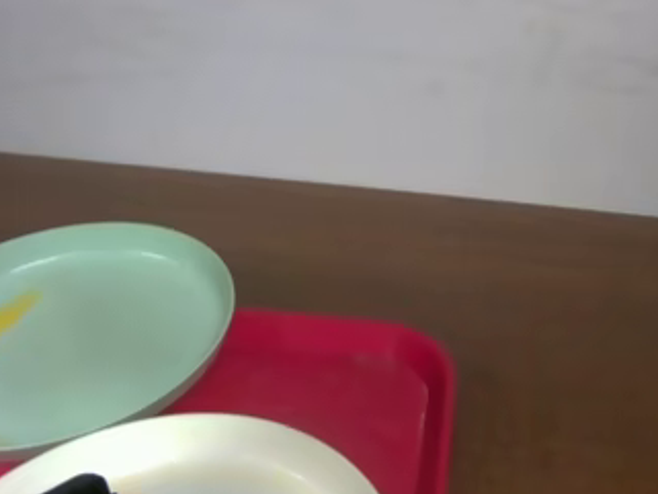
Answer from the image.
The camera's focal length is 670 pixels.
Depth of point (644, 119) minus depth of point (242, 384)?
~16.7 cm
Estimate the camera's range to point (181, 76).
~64.7 cm
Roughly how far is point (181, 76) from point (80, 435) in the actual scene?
~39.7 cm
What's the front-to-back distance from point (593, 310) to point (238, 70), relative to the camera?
~18.1 cm
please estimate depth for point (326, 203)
~61.0 cm
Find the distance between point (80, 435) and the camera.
~33.7 cm
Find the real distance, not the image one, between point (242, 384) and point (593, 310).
~24.5 cm
